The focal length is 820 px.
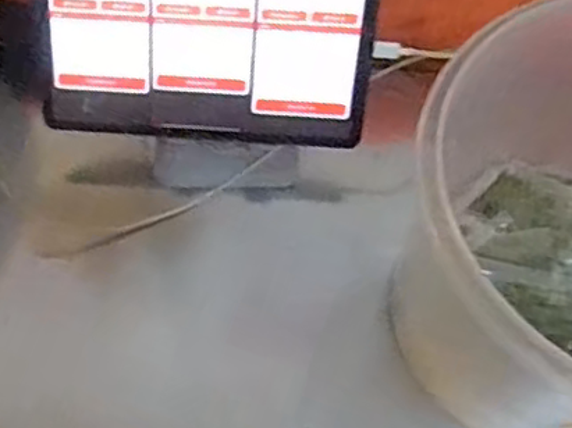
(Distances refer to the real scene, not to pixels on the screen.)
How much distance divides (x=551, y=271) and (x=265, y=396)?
873mm

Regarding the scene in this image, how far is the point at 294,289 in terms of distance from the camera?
4.543ft

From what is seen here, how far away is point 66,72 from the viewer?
62.1cm

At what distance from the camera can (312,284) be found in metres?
1.38

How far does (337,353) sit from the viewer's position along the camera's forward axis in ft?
4.25

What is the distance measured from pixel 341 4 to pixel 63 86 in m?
0.22

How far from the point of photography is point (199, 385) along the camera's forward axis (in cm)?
139.0

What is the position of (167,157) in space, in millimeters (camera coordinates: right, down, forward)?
(-101, -48, 684)

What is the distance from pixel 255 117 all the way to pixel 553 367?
0.31 meters

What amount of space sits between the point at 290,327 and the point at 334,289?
0.326 feet

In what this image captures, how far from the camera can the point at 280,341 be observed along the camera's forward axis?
139.4 cm

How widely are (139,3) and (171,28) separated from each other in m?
0.03

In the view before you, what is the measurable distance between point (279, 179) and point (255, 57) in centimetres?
13.0

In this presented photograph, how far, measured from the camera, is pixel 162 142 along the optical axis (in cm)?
68.2

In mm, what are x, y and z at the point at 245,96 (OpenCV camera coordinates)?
(-33, -91, 635)

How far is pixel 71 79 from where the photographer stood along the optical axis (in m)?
0.62

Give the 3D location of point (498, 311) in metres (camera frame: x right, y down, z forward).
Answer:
(0.104, 0.049, 0.429)

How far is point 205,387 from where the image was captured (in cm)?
139.0
